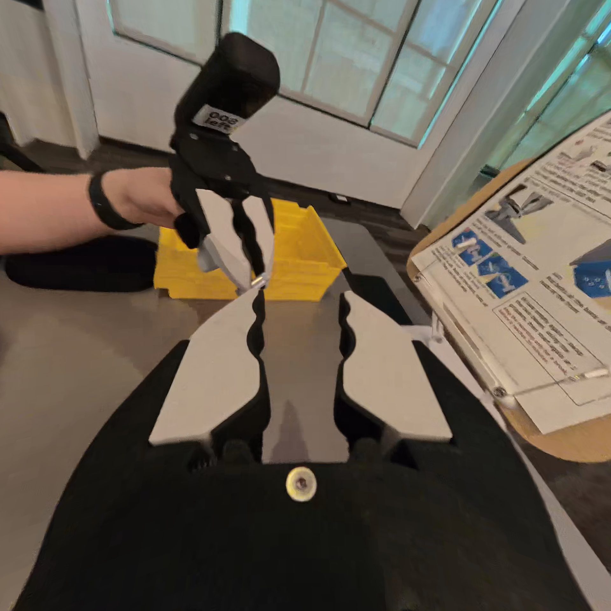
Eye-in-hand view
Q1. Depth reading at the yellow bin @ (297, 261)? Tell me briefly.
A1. About 406 mm.

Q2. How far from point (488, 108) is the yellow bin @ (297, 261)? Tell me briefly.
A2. It's about 3321 mm.

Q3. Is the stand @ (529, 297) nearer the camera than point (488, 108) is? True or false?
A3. True.

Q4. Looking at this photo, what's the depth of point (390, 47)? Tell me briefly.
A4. The camera is 2315 mm from point (390, 47).

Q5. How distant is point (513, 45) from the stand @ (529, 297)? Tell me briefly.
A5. About 3470 mm apart.

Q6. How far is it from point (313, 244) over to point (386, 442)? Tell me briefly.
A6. About 509 mm apart.

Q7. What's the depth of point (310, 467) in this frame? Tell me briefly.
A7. It's roughly 53 mm from the lens.

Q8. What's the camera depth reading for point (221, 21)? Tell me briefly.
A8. 1954 mm or so.

